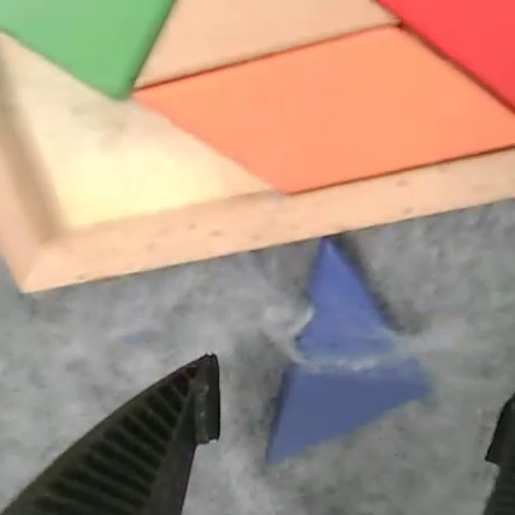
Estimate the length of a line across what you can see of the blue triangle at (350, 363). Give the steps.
Physical size ~ 3.5 cm
Edges: (294, 348), (426, 384)
Size in the image = sqrt((426 - 294)**2 + (384 - 348)**2) = 137 px
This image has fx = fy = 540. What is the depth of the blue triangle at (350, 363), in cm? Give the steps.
Depth = focal length * physical size / size in the image = 540 * 3.5 / 137 = 13.8 cm
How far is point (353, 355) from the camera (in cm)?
13.3
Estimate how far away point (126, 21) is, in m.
0.094
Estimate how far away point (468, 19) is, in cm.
9.4
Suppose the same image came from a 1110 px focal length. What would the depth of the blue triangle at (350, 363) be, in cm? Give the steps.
Depth = focal length * physical size / size in the image = 1110 * 3.5 / 137 = 28.4 cm
